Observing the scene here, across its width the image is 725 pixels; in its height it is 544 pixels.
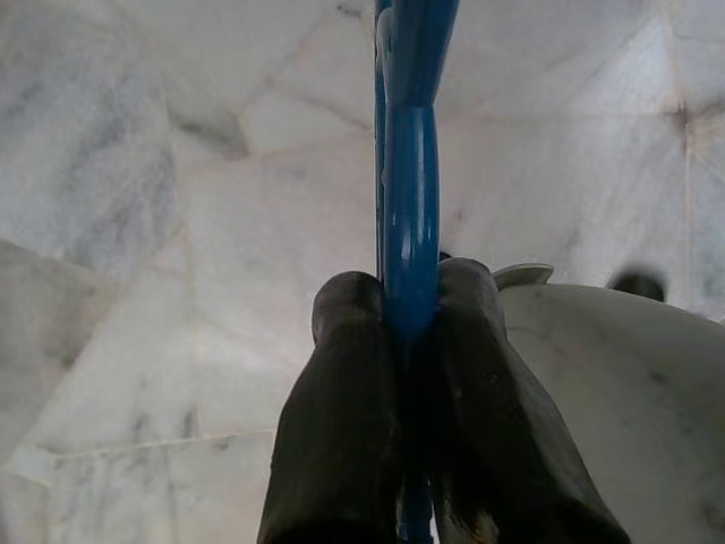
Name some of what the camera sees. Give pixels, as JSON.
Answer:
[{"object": "blue hanger", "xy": [410, 146]}]

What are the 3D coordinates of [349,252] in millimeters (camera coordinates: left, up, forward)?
(19, 30, 619)

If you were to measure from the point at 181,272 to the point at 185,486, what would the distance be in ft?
1.045

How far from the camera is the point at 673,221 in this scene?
60.3 centimetres

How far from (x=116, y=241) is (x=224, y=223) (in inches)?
6.26

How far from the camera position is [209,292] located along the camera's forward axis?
63.2cm

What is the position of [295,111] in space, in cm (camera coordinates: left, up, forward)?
(9.1, 21.6, 59.8)

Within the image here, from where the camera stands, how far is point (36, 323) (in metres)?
0.643

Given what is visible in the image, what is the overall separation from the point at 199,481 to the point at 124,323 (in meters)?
0.256

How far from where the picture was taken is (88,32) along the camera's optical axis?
1.982 feet

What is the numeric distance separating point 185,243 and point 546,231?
0.495 metres

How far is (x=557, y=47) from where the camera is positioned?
0.577m

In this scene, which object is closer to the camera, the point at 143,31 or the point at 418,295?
the point at 418,295

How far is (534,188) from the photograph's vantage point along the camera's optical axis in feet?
1.966

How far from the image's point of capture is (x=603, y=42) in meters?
0.576

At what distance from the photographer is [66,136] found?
624 mm

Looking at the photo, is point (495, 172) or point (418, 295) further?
point (495, 172)
